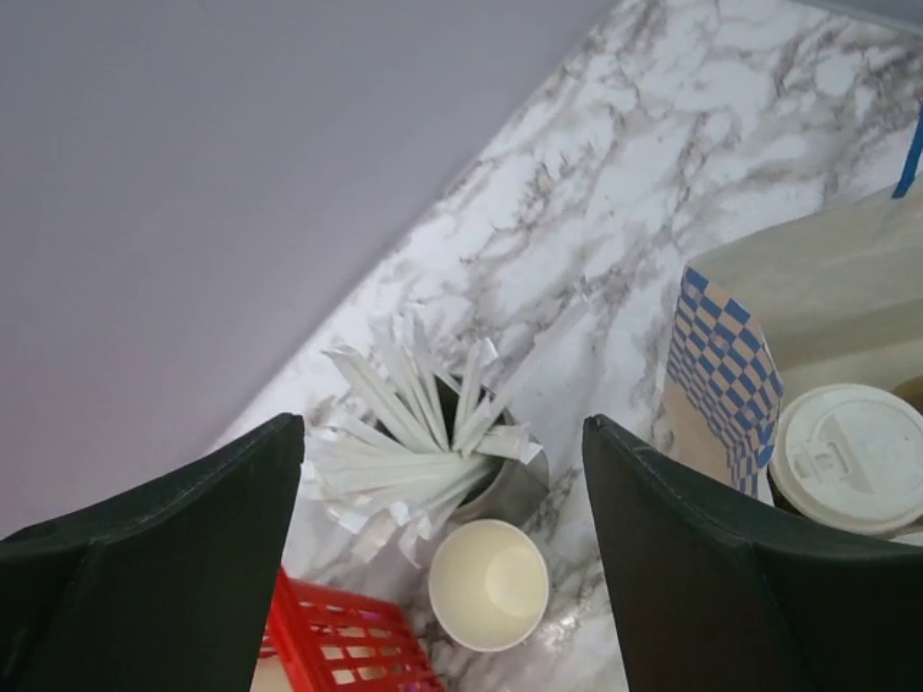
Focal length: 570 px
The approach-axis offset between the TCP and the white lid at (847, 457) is 8.4 cm.
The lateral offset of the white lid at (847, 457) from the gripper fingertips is 23.3 cm right.
